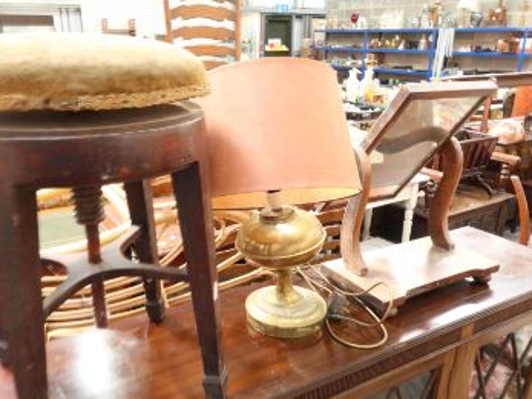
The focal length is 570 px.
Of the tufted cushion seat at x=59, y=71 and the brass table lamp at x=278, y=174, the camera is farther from the brass table lamp.
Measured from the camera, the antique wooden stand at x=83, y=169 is 69.5 centimetres away.
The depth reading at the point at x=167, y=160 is 75.3 centimetres.
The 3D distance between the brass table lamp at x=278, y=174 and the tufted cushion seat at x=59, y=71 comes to 34.6 centimetres.
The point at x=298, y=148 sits 87.2 centimetres from the camera.
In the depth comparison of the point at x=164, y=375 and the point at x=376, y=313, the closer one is the point at x=164, y=375.
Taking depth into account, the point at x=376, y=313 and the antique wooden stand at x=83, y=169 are 70.5 centimetres apart.
